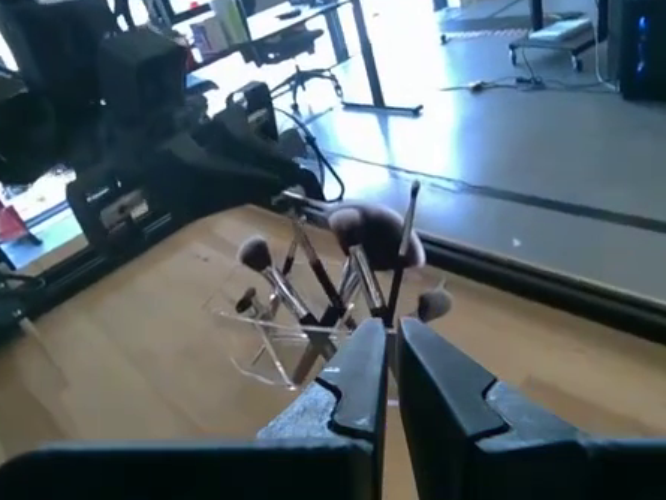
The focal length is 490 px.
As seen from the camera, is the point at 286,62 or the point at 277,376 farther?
the point at 286,62

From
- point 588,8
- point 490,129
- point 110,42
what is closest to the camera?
point 110,42

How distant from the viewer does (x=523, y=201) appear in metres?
1.976

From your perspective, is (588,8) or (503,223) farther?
(588,8)

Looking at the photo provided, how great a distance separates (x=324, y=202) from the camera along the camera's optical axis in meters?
0.632

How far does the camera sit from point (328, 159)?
112.76 inches

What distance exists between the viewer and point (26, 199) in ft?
9.957

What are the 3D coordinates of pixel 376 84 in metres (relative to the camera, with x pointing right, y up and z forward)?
(0.294, 1.104, 3.245)

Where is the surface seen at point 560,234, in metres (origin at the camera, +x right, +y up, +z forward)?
(0.831, 0.057, 1.743)

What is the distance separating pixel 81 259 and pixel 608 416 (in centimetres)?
63.2

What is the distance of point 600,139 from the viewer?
7.213ft

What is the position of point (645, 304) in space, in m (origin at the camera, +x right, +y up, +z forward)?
(0.223, -0.039, 0.337)

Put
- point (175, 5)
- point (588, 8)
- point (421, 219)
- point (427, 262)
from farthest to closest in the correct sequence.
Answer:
point (588, 8)
point (175, 5)
point (421, 219)
point (427, 262)

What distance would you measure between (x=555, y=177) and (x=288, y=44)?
2.082 m

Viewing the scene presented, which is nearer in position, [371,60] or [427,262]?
[427,262]

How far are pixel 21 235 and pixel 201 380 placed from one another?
10.272 ft

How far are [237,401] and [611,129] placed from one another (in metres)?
2.421

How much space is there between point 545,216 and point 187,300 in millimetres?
1650

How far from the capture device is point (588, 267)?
1.567 meters

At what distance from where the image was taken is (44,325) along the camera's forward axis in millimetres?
576

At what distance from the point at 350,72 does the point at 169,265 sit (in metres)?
3.540

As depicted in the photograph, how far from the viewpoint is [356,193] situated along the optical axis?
2.428 meters

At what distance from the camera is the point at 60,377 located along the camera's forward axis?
1.587 ft
